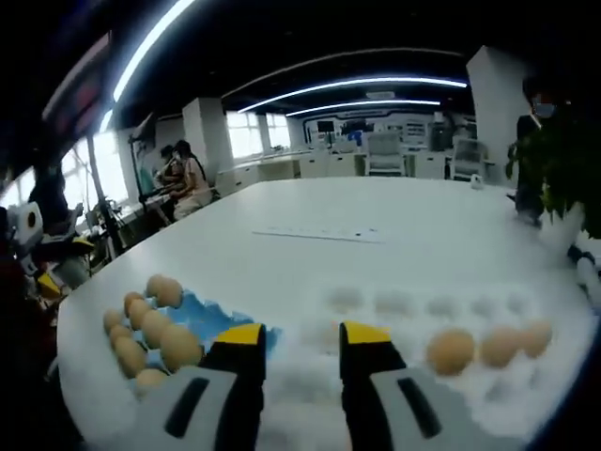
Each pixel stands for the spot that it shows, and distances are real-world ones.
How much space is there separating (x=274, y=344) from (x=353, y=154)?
2.460 meters

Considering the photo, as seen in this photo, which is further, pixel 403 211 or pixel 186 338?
pixel 403 211

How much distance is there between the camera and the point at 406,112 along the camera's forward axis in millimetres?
4862

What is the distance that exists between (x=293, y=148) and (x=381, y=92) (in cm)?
350.8

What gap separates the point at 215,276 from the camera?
0.303 meters

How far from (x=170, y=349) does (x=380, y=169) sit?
2.463m

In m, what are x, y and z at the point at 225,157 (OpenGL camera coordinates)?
(-1.794, 1.745, -4.107)

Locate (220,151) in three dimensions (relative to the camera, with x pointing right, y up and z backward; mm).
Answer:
(-1864, 1818, -3903)

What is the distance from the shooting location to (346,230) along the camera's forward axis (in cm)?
38.9

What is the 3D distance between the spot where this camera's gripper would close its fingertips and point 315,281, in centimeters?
13.6

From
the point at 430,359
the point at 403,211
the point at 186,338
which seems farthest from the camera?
the point at 403,211

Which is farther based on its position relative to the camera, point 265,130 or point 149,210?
point 265,130

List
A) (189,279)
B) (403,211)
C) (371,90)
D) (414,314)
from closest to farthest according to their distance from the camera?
(414,314)
(189,279)
(403,211)
(371,90)

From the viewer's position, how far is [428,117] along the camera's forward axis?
460.4cm

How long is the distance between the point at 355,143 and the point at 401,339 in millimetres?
2583

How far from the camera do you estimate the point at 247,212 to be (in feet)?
1.984

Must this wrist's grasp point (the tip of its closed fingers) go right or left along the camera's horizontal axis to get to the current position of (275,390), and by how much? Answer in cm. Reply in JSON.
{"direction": "left", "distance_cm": 3.0}

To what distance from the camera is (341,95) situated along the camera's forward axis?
5043 mm

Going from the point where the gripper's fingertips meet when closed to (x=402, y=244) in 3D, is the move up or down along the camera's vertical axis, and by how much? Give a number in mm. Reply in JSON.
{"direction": "up", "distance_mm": 34}

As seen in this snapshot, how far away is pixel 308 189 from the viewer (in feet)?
2.508

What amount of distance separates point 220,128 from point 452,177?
14.894ft

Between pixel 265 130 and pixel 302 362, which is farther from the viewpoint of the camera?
pixel 265 130

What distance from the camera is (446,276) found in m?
0.214

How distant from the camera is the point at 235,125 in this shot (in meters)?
4.875

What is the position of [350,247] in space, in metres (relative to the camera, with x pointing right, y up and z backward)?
(0.081, -0.026, -0.328)

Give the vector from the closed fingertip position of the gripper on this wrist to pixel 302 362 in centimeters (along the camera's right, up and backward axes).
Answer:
(-1.1, -4.4, 0.0)

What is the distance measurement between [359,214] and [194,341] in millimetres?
415
